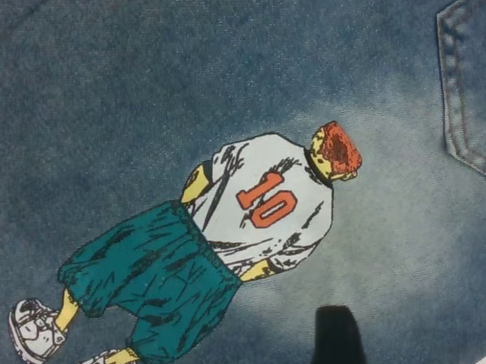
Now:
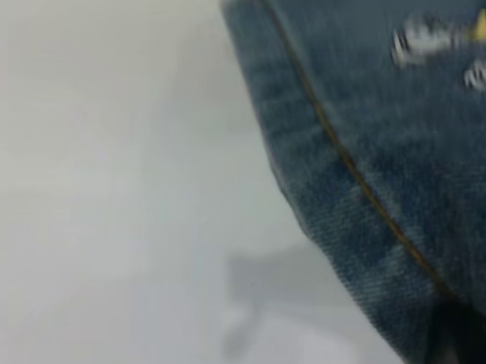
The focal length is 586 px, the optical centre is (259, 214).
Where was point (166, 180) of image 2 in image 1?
out of view
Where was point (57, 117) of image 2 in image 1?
out of view
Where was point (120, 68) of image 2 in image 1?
out of view
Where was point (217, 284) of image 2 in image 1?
out of view
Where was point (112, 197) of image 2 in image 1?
out of view
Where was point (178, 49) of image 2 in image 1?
out of view
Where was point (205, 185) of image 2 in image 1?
out of view
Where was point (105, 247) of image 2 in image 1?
out of view
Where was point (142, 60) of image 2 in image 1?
out of view
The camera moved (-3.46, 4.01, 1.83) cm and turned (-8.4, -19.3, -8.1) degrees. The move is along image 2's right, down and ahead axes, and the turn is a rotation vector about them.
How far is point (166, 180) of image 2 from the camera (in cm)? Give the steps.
Same point in image 1: out of view, so can't triangulate
Depth ~ 28.4 cm
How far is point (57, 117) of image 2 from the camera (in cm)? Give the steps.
Same point in image 1: out of view, so can't triangulate
Depth ~ 29.8 cm
